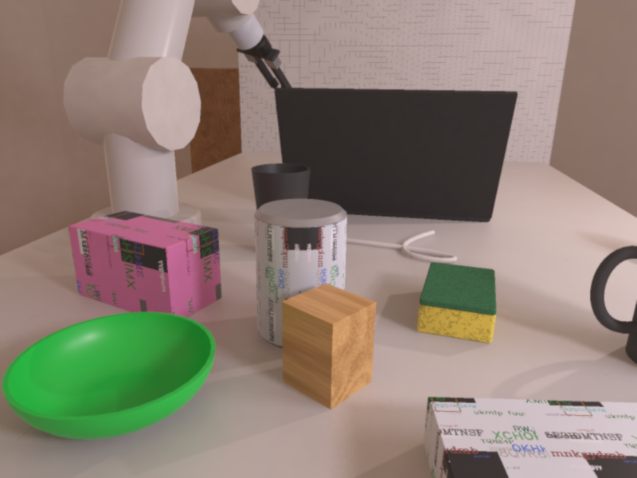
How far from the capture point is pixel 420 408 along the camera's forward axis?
0.327 m

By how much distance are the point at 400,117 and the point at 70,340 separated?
500 mm

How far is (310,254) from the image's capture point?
36.5 centimetres

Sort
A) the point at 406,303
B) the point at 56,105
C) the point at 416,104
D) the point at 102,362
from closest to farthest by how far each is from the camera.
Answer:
the point at 102,362, the point at 406,303, the point at 416,104, the point at 56,105

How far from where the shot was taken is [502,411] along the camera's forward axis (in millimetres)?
273

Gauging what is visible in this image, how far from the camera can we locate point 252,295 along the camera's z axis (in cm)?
49.5

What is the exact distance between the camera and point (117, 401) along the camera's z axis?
0.324 m

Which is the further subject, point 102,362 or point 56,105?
point 56,105

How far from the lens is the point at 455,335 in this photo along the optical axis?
0.414m

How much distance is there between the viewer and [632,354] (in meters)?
0.386

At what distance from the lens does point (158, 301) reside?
431mm

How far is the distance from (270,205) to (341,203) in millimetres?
396

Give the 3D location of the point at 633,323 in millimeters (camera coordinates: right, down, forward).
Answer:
(247, 66, 382)

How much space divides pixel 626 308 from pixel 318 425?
0.346m

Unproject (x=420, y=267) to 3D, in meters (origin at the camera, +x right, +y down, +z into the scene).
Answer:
(0.120, 0.033, 0.575)

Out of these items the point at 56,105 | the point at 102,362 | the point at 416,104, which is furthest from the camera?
the point at 56,105

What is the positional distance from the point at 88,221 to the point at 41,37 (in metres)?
2.483

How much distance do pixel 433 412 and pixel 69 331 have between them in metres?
0.259

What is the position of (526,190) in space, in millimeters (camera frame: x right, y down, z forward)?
(422, -98, 988)

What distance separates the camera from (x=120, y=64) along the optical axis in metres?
0.568

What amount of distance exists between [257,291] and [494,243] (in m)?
0.392

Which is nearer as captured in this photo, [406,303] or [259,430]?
[259,430]
